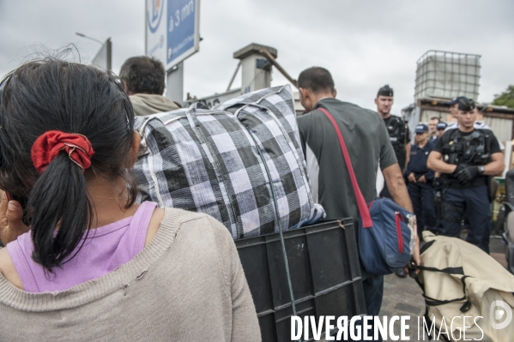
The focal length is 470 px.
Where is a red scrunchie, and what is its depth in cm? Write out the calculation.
Position in the image: (58, 145)
Edge pixels: (30, 151), (92, 148)
Apparent size = √((92 - 30)² + (151 - 148)²) = 62 px
Real size ≈ 10.8 cm
Distance from the camera = focal length · real size / apparent size = 470 · 10.8 / 62 = 81.9 cm
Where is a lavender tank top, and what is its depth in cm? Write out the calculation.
Position in the image: (88, 256)
Edge pixels: (20, 277), (147, 231)
Apparent size = √((147 - 20)² + (277 - 231)²) = 135 px
Real size ≈ 24.8 cm
Distance from the camera = focal length · real size / apparent size = 470 · 24.8 / 135 = 86.3 cm
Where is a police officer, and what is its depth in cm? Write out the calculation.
Position in the image: (467, 175)
Edge pixels: (465, 98), (468, 242)
Apparent size = √((468 - 465)² + (242 - 98)²) = 144 px
Real size ≈ 109.8 cm
Distance from the camera = focal length · real size / apparent size = 470 · 109.8 / 144 = 358.4 cm
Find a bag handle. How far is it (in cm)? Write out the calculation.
Position in the image: (351, 172)
Edge pixels: (322, 107), (370, 227)
Apparent size = √((370 - 322)² + (227 - 107)²) = 129 px
Real size ≈ 53.4 cm
Distance from the camera = focal length · real size / apparent size = 470 · 53.4 / 129 = 194.6 cm
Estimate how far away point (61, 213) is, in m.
0.804
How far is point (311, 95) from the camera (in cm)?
236.7
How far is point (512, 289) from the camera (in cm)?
182.2
